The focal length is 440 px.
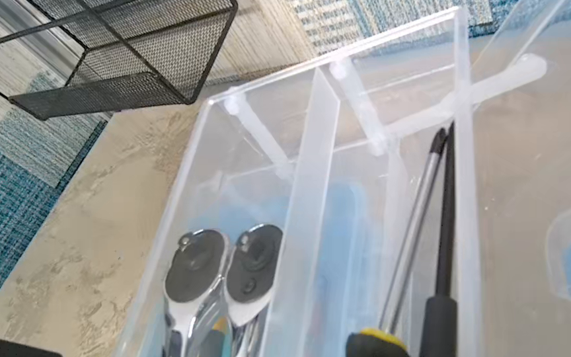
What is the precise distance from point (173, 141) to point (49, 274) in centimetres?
21.4

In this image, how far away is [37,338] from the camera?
1.696 feet

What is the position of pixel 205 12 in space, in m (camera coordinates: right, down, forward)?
(-0.083, -0.168, 0.515)

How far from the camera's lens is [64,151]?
0.78m

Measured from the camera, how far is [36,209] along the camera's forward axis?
29.34 inches

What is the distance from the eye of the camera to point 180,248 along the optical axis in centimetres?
17.7

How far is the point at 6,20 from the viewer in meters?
0.71

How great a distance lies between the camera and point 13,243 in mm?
721

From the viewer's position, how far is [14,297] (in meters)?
0.60

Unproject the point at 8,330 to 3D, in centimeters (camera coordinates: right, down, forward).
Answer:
(-32.1, 17.1, 56.2)

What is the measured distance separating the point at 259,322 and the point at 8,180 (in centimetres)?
69.5

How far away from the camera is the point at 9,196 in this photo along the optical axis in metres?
0.72

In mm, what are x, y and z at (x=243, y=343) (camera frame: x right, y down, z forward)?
(-13, 52, 150)

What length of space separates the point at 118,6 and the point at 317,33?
26.7 cm

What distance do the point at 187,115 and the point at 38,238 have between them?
266 millimetres

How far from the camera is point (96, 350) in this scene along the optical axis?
0.45 metres
